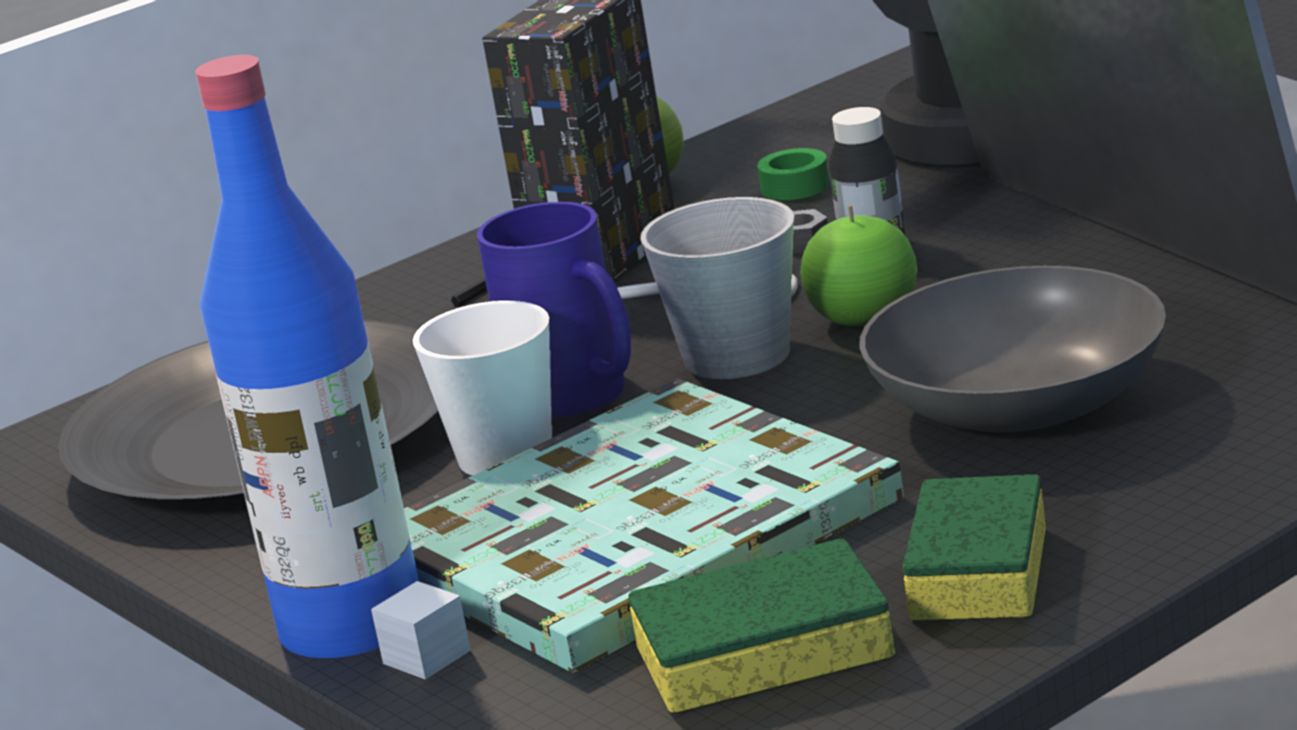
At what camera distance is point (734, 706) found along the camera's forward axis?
1.31m

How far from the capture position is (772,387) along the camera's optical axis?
162.7 cm

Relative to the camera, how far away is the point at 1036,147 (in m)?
1.79

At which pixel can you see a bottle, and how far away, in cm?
(297, 388), 135.3 cm

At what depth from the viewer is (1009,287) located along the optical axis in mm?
1616

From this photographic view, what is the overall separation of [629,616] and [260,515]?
19.0 cm

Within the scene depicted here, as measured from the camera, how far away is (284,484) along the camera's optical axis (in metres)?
1.37

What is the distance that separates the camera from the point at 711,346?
1.64 metres

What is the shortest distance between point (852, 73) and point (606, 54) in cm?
38.1

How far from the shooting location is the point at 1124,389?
4.950 feet

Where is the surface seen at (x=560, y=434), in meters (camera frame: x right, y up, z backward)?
(-0.049, -0.039, -1.560)

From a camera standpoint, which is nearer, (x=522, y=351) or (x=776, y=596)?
(x=776, y=596)

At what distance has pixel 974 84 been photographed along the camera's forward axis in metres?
1.82

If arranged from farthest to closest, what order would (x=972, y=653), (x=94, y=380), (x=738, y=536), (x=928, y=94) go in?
(x=94, y=380) > (x=928, y=94) > (x=738, y=536) > (x=972, y=653)

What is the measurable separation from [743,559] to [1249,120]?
1.298ft

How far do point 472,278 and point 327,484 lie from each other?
49.6 centimetres

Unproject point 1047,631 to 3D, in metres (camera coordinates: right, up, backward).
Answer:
(0.188, -0.126, -1.330)
